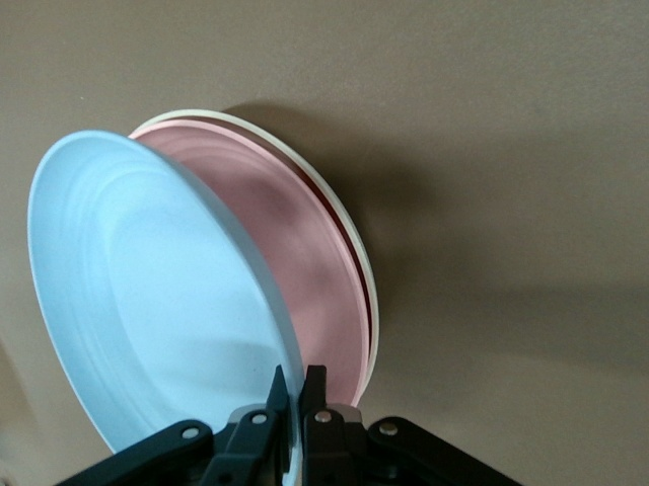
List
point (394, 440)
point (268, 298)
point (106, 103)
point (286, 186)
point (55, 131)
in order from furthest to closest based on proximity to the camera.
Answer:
point (55, 131) > point (106, 103) > point (286, 186) > point (268, 298) > point (394, 440)

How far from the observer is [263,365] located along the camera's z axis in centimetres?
18.7

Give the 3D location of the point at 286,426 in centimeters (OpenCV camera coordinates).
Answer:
(-1.3, 6.0, 12.8)

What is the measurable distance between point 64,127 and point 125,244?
0.504 ft

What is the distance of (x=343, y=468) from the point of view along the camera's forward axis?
88 millimetres

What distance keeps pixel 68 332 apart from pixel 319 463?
20.5 centimetres

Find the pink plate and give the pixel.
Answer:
(304,253)

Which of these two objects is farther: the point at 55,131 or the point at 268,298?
the point at 55,131

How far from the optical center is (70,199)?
0.648 ft

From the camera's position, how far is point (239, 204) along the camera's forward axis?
0.652 ft

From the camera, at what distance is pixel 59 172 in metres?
0.184

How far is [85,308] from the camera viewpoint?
0.230 meters

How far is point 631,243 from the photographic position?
14.6 cm

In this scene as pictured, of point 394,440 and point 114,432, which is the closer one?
point 394,440

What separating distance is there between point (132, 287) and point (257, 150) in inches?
4.28

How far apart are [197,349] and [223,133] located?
113 mm

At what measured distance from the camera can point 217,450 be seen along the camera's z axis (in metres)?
0.108

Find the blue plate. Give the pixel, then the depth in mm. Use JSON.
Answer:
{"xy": [152, 294], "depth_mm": 213}

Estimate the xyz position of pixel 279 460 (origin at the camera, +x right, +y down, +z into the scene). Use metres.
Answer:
(-0.015, 0.066, 0.119)
